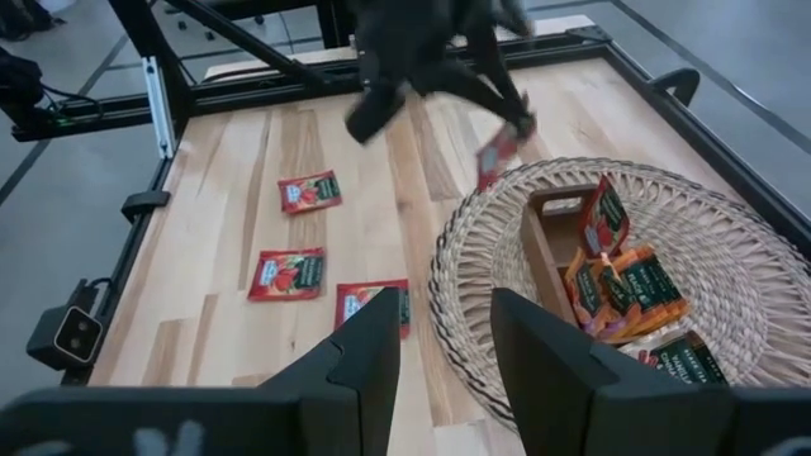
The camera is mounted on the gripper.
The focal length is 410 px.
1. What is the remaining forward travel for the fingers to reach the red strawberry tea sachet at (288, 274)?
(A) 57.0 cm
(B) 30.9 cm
(B)
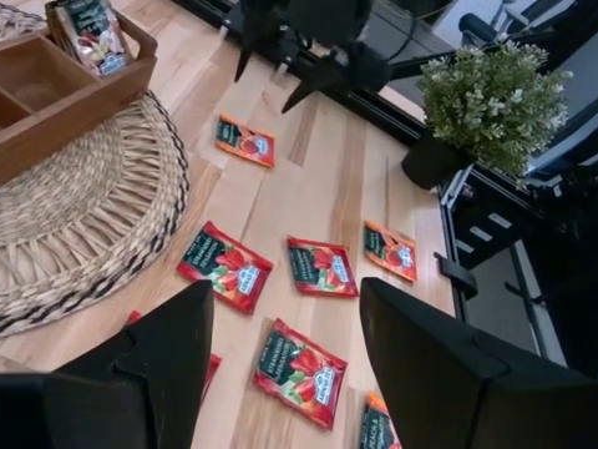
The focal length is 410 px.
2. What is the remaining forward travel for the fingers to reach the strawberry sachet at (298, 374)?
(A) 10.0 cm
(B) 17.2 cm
(B)
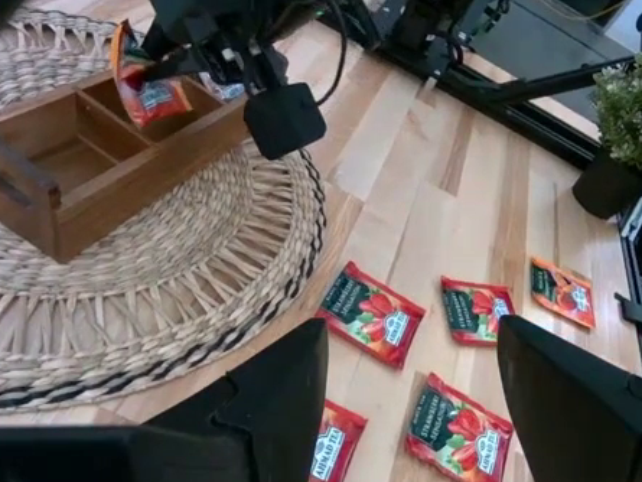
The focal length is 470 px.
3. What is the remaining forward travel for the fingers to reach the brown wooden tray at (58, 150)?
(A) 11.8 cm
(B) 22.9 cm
(B)
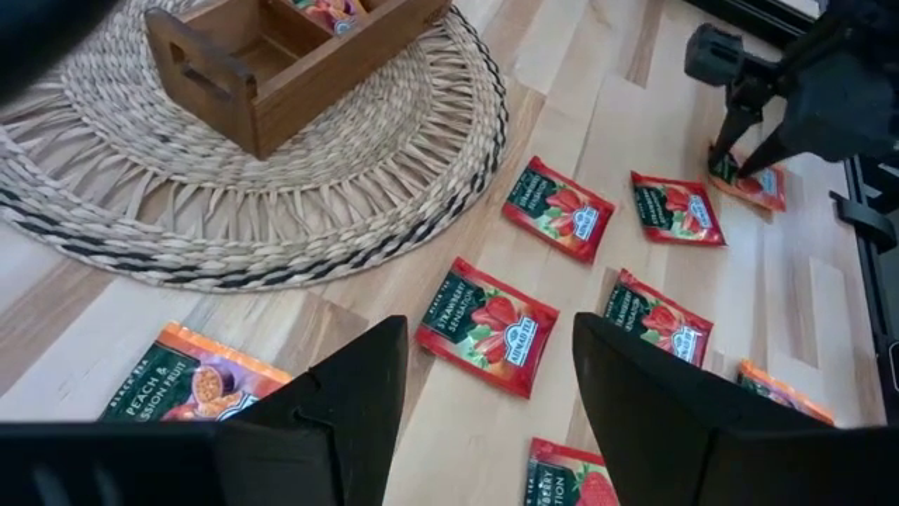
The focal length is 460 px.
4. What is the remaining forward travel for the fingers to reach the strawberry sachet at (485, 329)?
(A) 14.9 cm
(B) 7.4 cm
(A)
